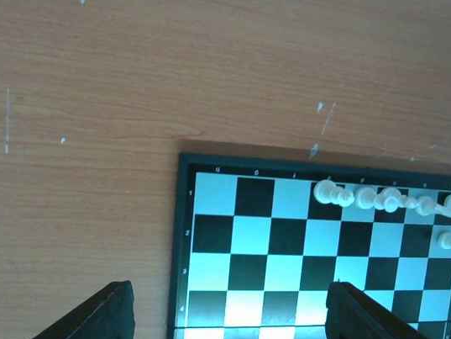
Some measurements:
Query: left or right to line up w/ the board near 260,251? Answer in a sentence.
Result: To line up with the board near 260,251, the gripper must shift right.
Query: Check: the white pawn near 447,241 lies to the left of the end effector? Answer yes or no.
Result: no
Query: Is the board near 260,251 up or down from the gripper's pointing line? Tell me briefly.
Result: It's down in the gripper's frame.
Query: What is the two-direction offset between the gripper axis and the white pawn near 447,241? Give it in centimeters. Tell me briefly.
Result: The gripper should go 19.9 cm right and 10.2 cm down.
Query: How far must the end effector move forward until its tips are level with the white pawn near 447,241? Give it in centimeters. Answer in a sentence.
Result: In the pointing direction, the distance still to close between the jaws and the white pawn near 447,241 is 17.9 cm.
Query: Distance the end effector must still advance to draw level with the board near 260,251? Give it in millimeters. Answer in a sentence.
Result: The fingertips would draw level with the board near 260,251 after a forward move of 152 mm.
